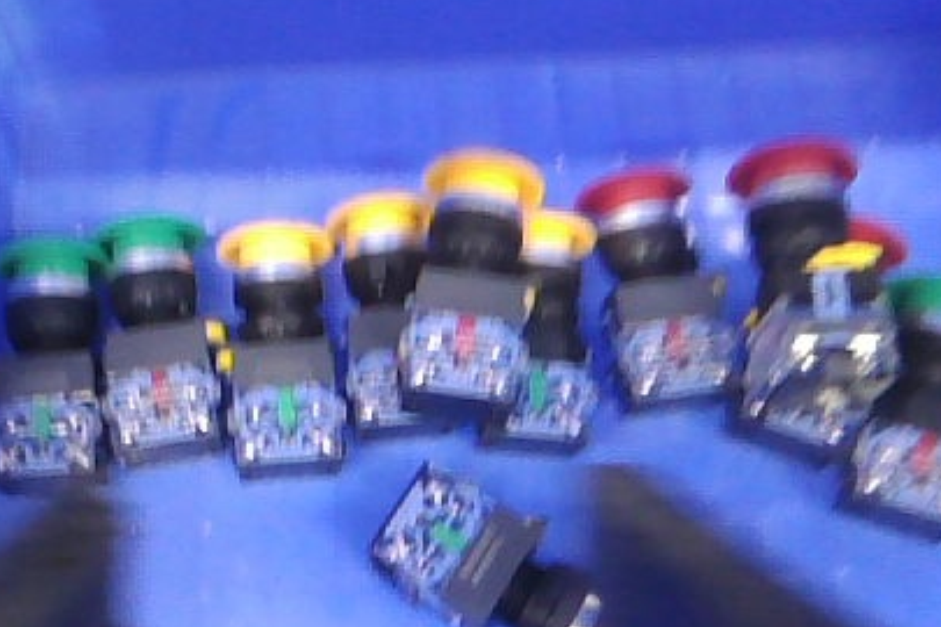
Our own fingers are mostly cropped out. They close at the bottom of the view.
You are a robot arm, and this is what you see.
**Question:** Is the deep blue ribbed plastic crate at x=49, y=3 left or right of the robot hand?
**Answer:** Left.

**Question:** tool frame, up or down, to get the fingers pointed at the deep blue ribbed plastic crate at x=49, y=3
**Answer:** Up.

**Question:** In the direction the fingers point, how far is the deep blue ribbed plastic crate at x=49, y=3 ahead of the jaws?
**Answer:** 0.276 metres.

